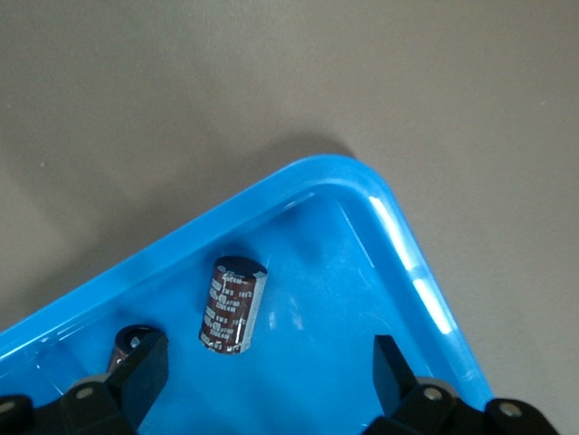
Q: Width of the dark maroon capacitor at (238, 281) please.
A: 2.6 centimetres.
Q: Need the dark maroon capacitor at (238, 281)'s length.
A: 5.2 centimetres.
